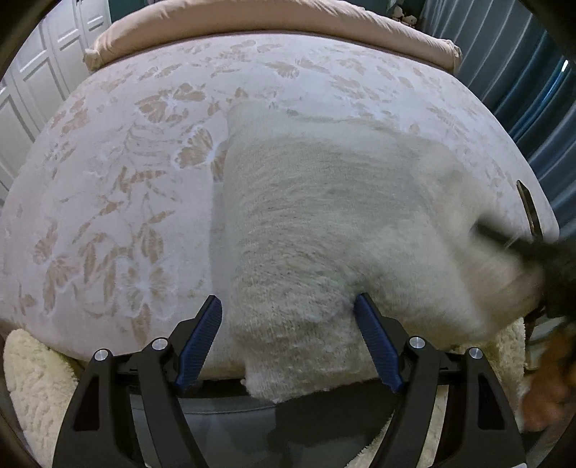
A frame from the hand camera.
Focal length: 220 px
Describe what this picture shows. A crumpled grey fabric item lies on a pale patterned surface with fuzzy cream edges, with dark gripper parts at the bottom and a blurry dark shape at the right.
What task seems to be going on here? A gripper seems to be handling or folding a grey piece of fabric.
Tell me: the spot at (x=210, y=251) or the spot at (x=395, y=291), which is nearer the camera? spot at (x=395, y=291)
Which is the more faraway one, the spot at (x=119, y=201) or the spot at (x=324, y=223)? spot at (x=119, y=201)
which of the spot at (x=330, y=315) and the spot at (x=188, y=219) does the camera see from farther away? spot at (x=188, y=219)
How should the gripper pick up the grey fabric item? Pinch a fold and lift gently
